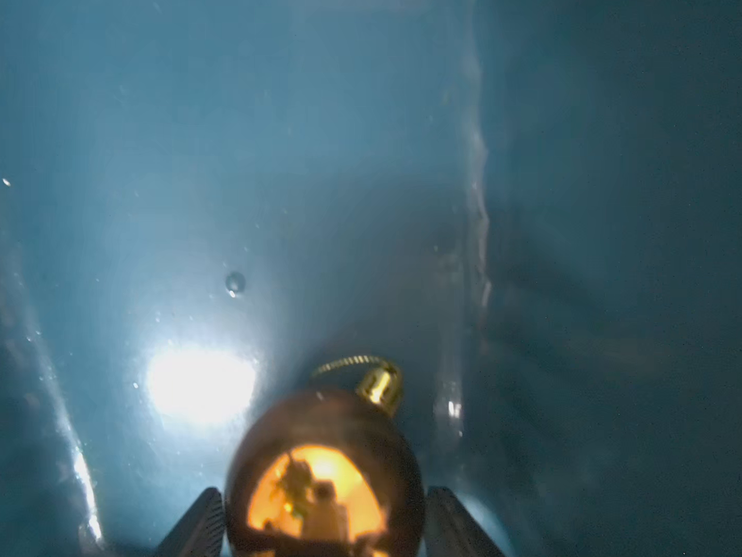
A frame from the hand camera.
To touch the copper-bronze bauble at column 324, row 432, the robot must shift its gripper 0 millimeters left, 23 millimeters up and 1 millimeter forward.
